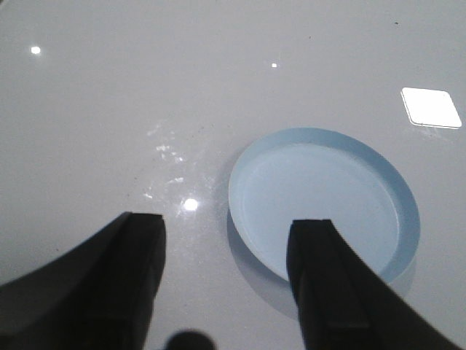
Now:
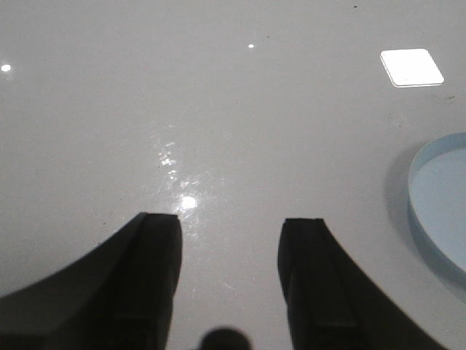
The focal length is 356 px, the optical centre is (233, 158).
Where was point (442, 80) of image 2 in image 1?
[460, 124]
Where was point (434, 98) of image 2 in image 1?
[449, 138]
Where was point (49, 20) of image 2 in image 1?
out of view
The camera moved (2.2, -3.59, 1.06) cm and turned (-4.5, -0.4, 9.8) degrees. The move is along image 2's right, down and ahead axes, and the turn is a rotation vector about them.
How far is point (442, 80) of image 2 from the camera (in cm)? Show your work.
Match in image 1: (460, 124)
Lens distortion: small
Corrected for the turn = (460, 124) rotated by (4.5, 0.4, -9.8) degrees = (455, 56)
Parallax in y = 56 − 80 = -24 px
Pixels from centre = 56 − 158 = -102 px
Depth = (focal length × move down − pixels from centre × move ahead) ÷ parallax = (356 × (-3.59) − (-102) × 1.06) ÷ (-24) = (-1278.04 − (-108.12)) ÷ (-24) = -1169.92 ÷ (-24) = 48.7 cm
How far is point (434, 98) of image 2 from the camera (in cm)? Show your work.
Match in image 1: (449, 138)
Lens distortion: small
Corrected for the turn = (449, 138) rotated by (4.5, 0.4, -9.8) degrees = (446, 72)
Parallax in y = 72 − 98 = -26 px
Pixels from centre = 72 − 158 = -86 px
Depth = (focal length × move down − pixels from centre × move ahead) ÷ parallax = (356 × (-3.59) − (-86) × 1.06) ÷ (-26) = (-1278.04 − (-91.16)) ÷ (-26) = -1186.88 ÷ (-26) = 45.6 cm
